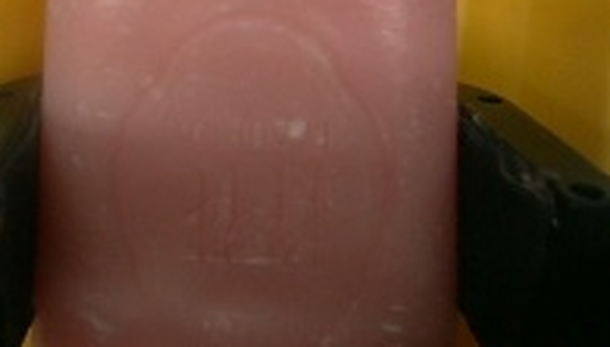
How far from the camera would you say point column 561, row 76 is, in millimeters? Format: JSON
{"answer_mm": 96}
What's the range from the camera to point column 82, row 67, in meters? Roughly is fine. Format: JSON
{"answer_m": 0.07}
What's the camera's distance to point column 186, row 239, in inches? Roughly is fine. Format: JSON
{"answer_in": 3}
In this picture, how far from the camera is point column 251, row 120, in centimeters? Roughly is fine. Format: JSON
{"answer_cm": 7}
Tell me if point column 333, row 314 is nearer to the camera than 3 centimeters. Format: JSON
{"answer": false}
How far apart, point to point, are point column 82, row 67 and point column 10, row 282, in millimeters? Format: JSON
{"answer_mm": 24}
